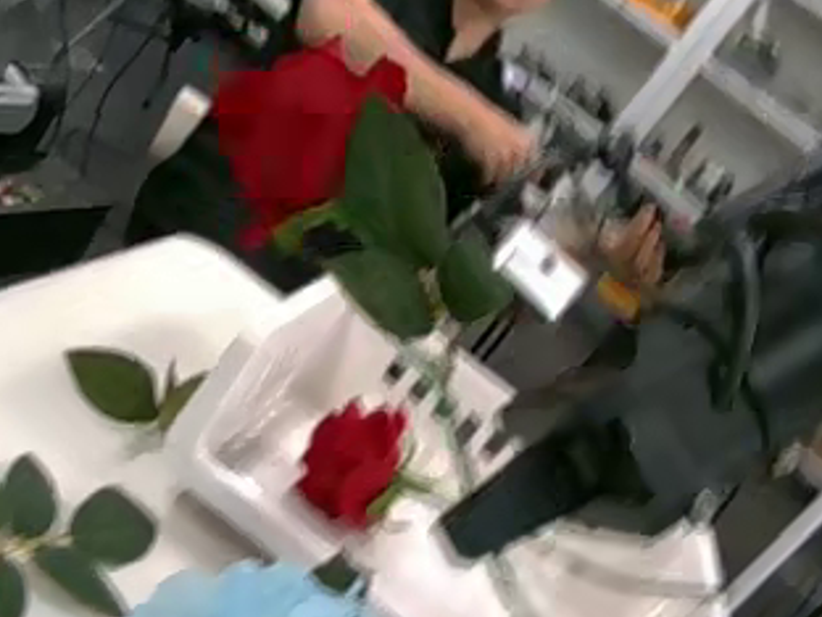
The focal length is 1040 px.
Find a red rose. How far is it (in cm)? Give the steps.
Position in the image: (346, 462)
Opposite edges: (324, 515), (377, 409)
Apparent size = sqrt((377 - 324)^2 + (515 - 409)^2) = 119 px
Physical size: about 8.3 cm
Distance from the camera = focal length * physical size / apparent size = 1040 * 8.3 / 119 = 72.5 cm
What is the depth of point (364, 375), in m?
0.855
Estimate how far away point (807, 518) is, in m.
2.370
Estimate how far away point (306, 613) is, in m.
0.392
